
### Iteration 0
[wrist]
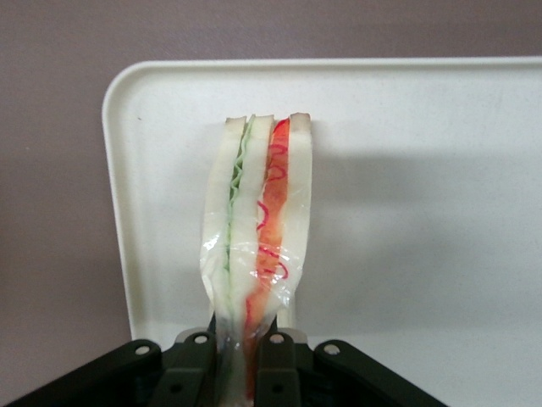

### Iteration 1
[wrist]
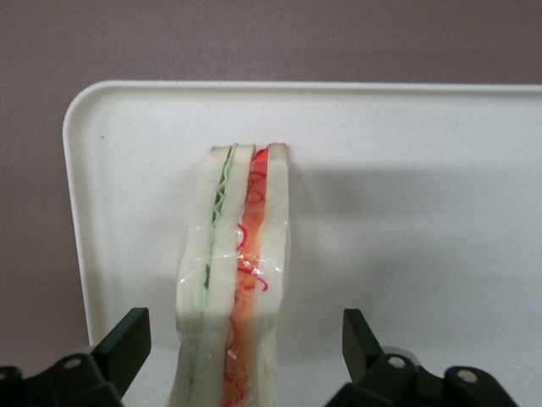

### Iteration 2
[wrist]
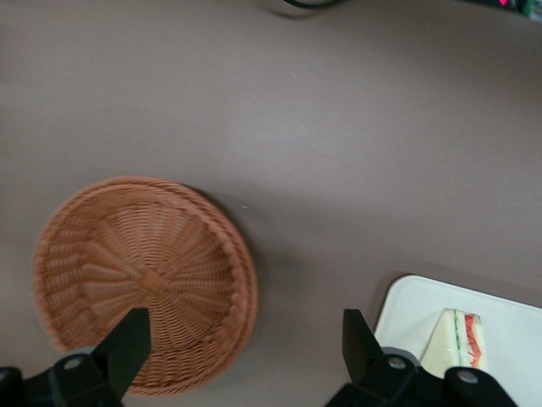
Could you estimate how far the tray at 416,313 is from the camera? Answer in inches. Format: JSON {"result_in": 18.0}
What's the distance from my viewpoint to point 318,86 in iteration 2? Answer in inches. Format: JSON {"result_in": 16.7}
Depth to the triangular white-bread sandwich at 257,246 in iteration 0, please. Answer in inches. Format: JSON {"result_in": 5.0}
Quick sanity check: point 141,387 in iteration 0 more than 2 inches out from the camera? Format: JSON {"result": true}
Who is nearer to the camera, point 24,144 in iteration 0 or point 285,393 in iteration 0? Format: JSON {"result": "point 285,393 in iteration 0"}
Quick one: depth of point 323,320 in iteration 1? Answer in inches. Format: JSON {"result_in": 8.9}
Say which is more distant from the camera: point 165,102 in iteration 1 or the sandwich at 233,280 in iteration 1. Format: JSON {"result": "point 165,102 in iteration 1"}
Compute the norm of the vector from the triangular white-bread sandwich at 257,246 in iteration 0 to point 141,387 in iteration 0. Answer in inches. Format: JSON {"result_in": 2.4}
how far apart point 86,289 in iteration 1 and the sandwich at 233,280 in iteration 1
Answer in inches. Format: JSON {"result_in": 5.7}
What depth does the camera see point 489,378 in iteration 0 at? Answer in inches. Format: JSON {"result_in": 9.3}
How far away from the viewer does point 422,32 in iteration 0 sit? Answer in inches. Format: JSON {"result_in": 7.1}
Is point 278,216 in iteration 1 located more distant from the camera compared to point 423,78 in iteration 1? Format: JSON {"result": false}
